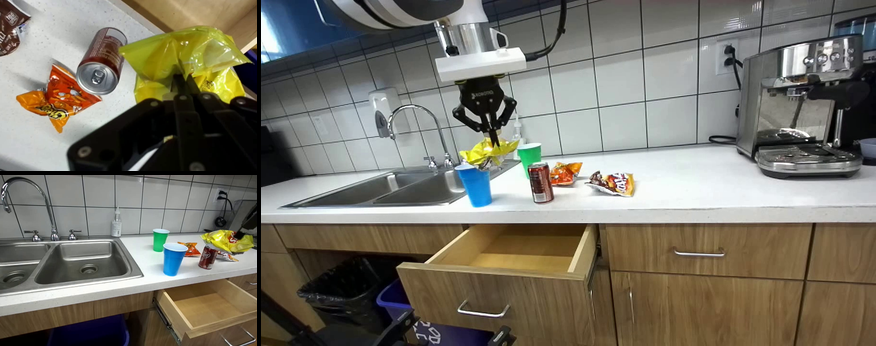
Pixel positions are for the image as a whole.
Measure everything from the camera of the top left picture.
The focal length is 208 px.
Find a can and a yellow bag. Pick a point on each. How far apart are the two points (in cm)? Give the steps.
Can: pixel (102, 63), depth ≈ 25.6 cm
Yellow bag: pixel (183, 52), depth ≈ 16.1 cm
Offset in the image plane ≈ 8.3 cm
Depth offset = 25.6 − 16.1 = 9.5 cm
Distance = √(offset in the image plane² + depth offset²) = √(8.3² + 9.5²) = 12.6 cm
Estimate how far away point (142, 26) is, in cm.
33.6
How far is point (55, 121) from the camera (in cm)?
39.3
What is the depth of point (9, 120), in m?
0.487
